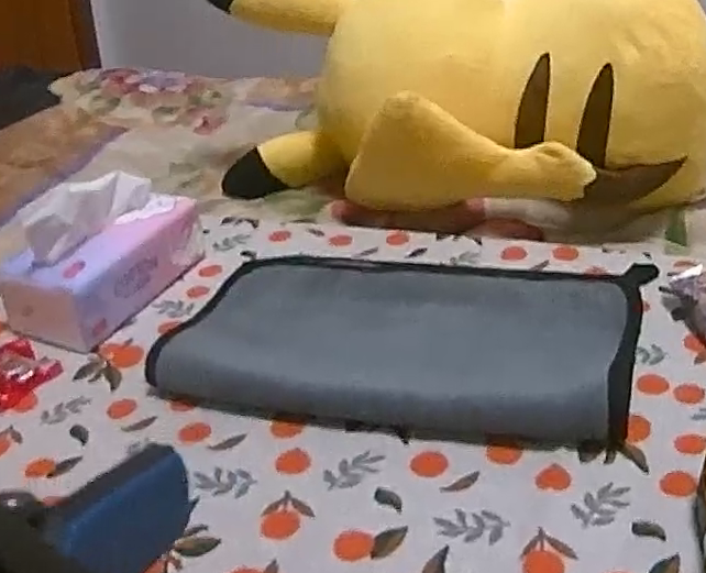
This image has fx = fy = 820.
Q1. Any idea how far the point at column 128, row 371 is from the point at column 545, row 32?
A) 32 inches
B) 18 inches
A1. B

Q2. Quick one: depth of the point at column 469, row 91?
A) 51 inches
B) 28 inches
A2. B

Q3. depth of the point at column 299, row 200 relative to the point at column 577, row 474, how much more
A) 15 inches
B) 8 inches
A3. A

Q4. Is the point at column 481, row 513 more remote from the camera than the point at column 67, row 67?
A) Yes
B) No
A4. B

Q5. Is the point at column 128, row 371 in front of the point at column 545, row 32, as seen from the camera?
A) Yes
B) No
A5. A

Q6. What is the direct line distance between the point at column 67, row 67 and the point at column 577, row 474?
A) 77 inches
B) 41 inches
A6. A

